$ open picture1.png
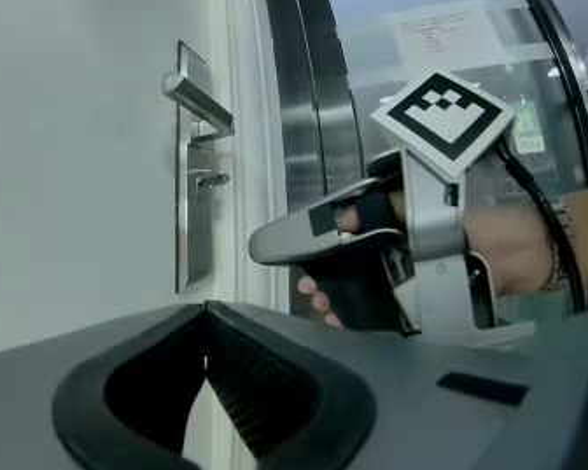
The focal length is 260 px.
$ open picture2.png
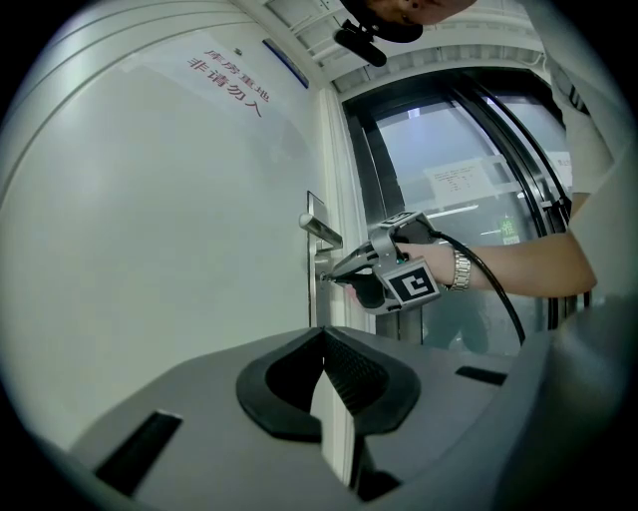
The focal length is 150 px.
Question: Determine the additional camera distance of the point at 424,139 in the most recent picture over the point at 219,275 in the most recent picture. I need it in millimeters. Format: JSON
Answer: {"result_mm": 504}

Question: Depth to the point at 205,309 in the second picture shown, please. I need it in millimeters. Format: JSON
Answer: {"result_mm": 132}

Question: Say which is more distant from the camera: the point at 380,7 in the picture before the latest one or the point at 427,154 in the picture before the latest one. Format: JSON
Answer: {"result": "point at 380,7 in the picture before the latest one"}

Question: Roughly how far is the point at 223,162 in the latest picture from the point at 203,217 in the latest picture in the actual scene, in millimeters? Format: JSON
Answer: {"result_mm": 89}

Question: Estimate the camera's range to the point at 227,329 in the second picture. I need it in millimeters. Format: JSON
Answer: {"result_mm": 147}

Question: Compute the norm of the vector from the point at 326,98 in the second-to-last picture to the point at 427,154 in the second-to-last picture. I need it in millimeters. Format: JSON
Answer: {"result_mm": 692}

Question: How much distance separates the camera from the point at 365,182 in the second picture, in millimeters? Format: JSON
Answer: {"result_mm": 742}

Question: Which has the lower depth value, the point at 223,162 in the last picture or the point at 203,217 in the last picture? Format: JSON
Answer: {"result": "point at 203,217 in the last picture"}

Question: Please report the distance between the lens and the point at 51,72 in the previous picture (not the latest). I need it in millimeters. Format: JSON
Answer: {"result_mm": 115}

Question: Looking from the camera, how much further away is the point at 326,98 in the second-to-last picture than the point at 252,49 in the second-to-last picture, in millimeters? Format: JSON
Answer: {"result_mm": 324}

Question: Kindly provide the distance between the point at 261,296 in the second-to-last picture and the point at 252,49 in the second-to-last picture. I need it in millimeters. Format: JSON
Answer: {"result_mm": 431}

